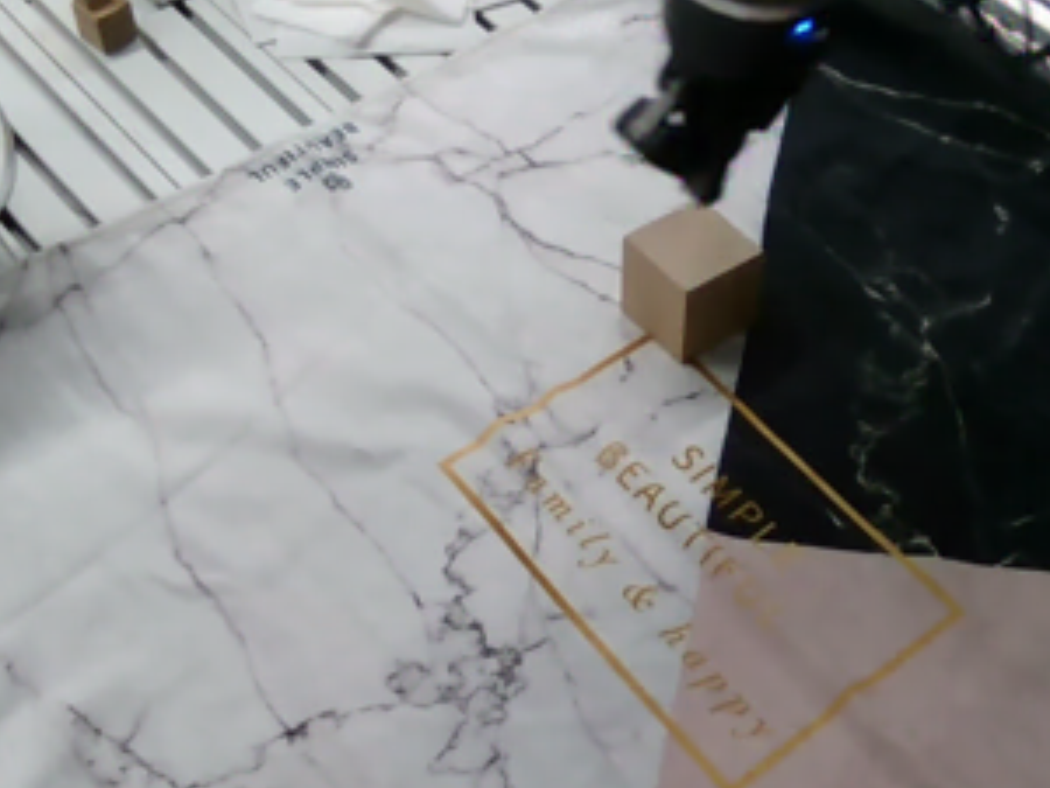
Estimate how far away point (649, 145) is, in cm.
76.6
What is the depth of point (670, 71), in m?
0.760
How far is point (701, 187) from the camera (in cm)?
85.1
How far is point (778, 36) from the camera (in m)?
0.718
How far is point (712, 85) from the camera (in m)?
0.765
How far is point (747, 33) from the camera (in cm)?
71.4
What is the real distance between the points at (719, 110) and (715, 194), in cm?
8.6
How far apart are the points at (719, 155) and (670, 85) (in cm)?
6.9
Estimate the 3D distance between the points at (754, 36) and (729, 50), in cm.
1.4
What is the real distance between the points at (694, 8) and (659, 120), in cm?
6.8
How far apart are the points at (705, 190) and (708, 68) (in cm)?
11.9
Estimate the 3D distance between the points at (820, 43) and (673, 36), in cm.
9.9
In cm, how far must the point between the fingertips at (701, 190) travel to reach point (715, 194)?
1.2
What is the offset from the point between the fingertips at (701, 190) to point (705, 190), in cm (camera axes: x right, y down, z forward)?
0.1, 0.3, -1.7
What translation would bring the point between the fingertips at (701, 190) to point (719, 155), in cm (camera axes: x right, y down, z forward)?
0.6, -0.9, -4.7
